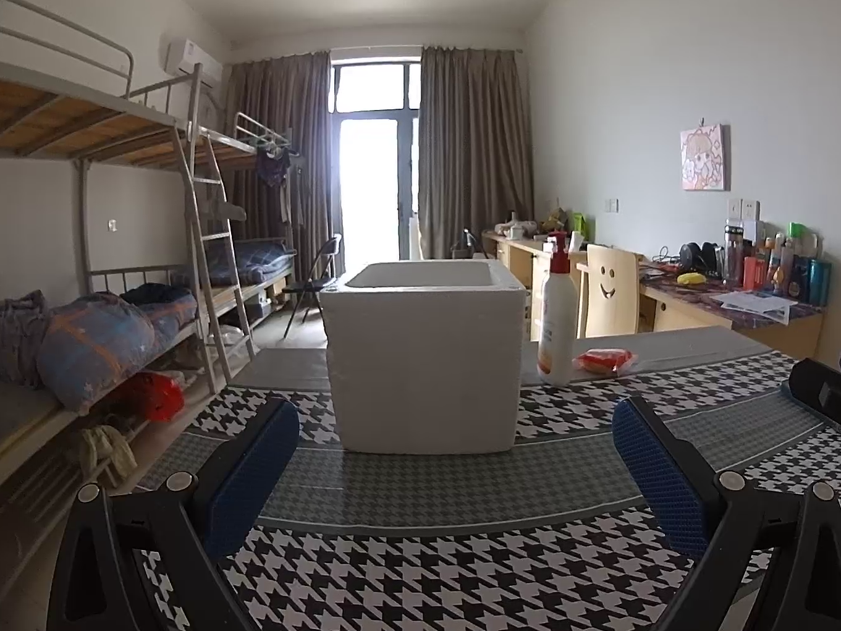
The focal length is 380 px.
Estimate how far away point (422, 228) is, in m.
3.865
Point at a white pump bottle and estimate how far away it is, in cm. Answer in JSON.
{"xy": [556, 322], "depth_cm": 46.7}
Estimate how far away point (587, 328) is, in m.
1.555
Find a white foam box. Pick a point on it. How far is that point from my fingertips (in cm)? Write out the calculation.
Where the fingertips would meet: pixel (453, 388), depth ≈ 13.1 cm
White foam box: pixel (424, 353), depth ≈ 31.5 cm
Ahead = object depth - fingertip depth = 31.5 - 13.1 = 18.4 cm
Right of the fingertips ≈ -2.5 cm
Down from the fingertips ≈ 1.9 cm
Total distance = √(ahead² + right² + down²) = √(18.4² + (-2.5)² + 1.9²) = 18.7 cm
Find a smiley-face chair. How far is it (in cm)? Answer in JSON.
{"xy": [606, 296], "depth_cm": 136.4}
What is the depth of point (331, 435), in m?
0.367
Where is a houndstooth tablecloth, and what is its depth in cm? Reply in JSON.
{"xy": [452, 588], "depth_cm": 18.7}
